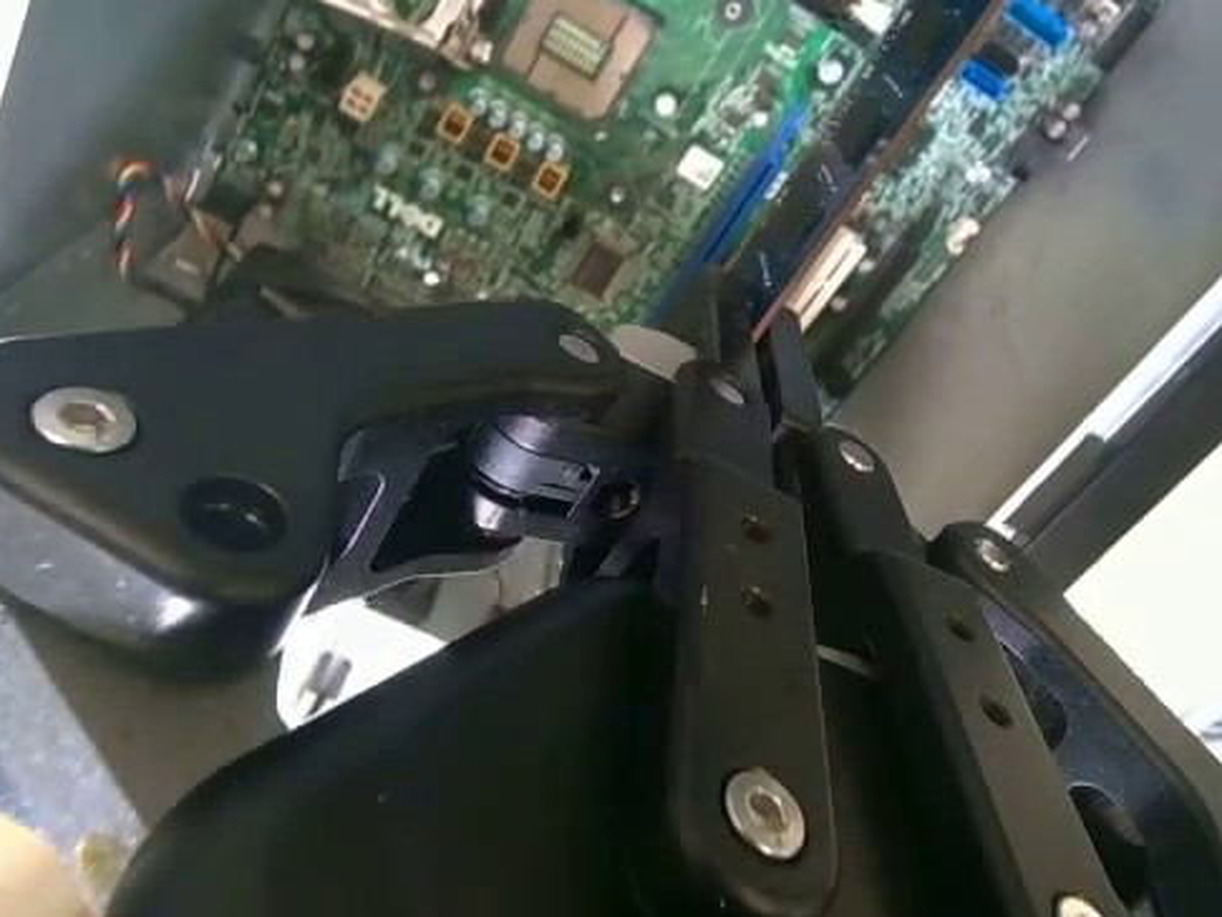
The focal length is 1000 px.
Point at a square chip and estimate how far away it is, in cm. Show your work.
Pixel: (580, 41)
Edges: (526, 12), (632, 75)
Span in the image = √((632 - 526)² + (75 - 12)²) = 123 px
Actual span ≈ 4.0 cm
Distance from the camera = focal length · actual span / span in the image = 1000 · 4.0 / 123 = 32.5 cm
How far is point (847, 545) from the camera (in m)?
0.103
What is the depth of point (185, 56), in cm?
28.7
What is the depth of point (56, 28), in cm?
20.3
